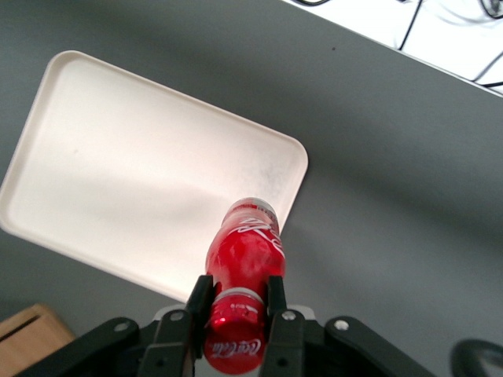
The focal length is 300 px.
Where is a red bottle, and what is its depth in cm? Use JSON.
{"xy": [245, 254], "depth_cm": 16.1}
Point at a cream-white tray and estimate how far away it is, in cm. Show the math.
Location: (128, 172)
Endpoints: (114, 273), (186, 95)
Size in pixels = √((186 - 114)² + (273 - 95)²) = 192 px
True size ≈ 27.2 cm
Distance from the camera = focal length · true size / size in pixels = 300 · 27.2 / 192 = 42.5 cm
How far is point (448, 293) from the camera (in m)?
0.437
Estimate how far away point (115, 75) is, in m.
0.421
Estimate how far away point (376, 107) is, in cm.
42.8
